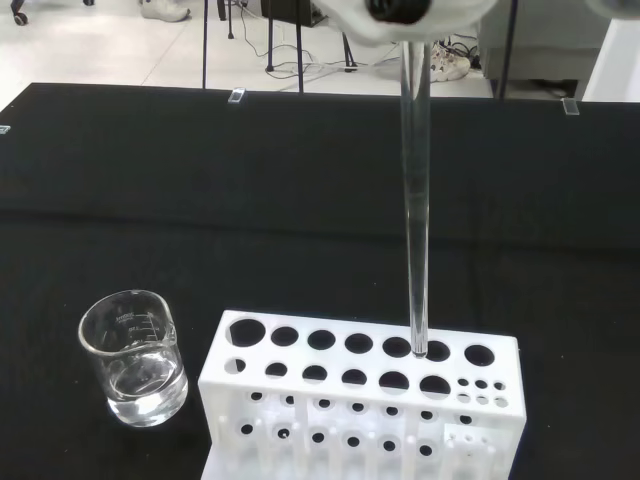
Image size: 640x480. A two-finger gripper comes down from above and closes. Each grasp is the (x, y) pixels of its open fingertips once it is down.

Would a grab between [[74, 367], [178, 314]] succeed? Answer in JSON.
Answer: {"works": true}

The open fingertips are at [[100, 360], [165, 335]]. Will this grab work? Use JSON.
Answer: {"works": false, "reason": "too_narrow"}

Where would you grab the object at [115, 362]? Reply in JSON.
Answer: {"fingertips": [[74, 367], [187, 325]]}

